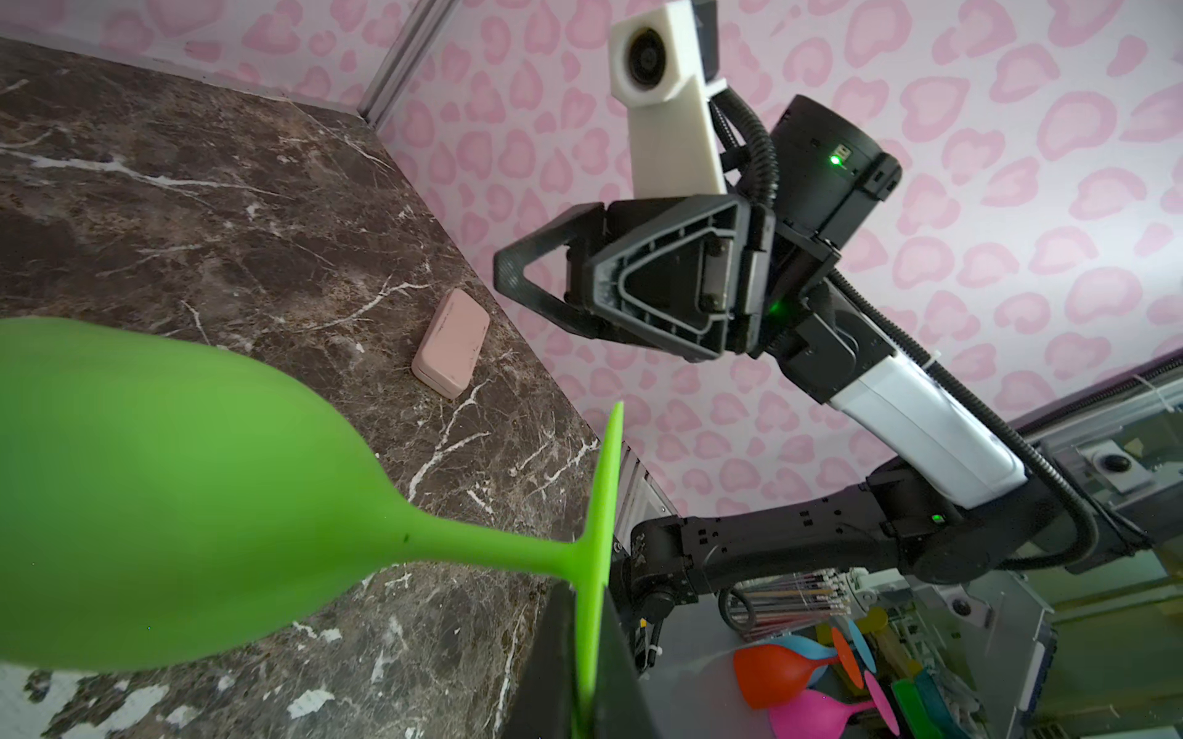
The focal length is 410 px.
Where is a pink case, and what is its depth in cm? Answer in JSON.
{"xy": [451, 343], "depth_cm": 52.4}
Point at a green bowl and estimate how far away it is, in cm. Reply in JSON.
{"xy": [192, 500], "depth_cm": 8.7}
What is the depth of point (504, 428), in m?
0.566
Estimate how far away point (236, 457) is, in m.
0.093
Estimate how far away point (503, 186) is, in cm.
72.5
